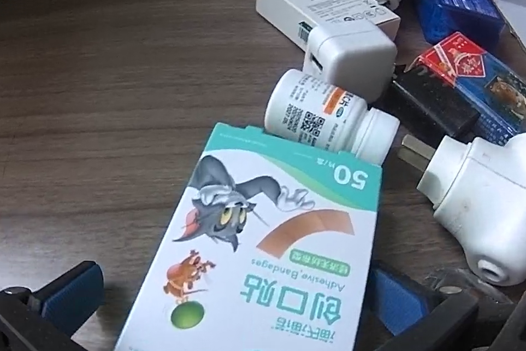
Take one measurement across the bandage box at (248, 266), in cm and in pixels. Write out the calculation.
Physical size ≈ 6.9 cm
Edge pixels: (160, 242), (363, 298)
Size in the image = sqrt((363 - 160)^2 + (298 - 242)^2) = 211 px
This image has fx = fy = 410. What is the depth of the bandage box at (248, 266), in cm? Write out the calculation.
Distance from the camera = focal length * physical size / size in the image = 410 * 6.9 / 211 = 13.4 cm
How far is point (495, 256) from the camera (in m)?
0.133
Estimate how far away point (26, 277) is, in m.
0.155
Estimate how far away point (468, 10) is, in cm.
23.2
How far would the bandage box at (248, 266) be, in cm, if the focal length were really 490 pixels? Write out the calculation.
Distance from the camera = focal length * physical size / size in the image = 490 * 6.9 / 211 = 16.0 cm
